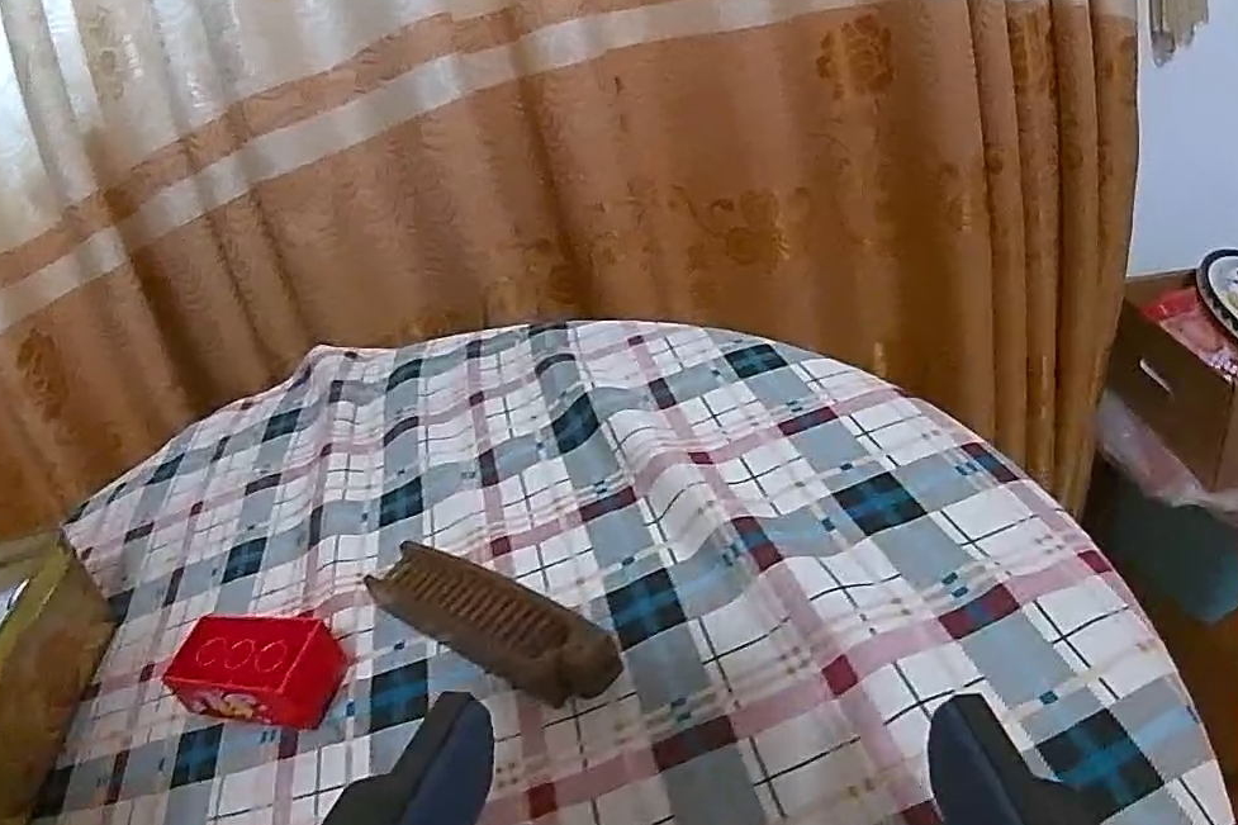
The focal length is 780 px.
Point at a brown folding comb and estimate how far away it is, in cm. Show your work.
Location: (483, 613)
Edges: (472, 661), (516, 582)
Size in the image = sqrt((516 - 472)^2 + (661 - 582)^2) = 90 px
Actual size ≈ 2.7 cm
Distance from the camera = focal length * actual size / size in the image = 780 * 2.7 / 90 = 23.4 cm
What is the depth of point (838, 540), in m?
0.226
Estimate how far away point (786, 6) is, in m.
0.566
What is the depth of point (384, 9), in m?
0.422
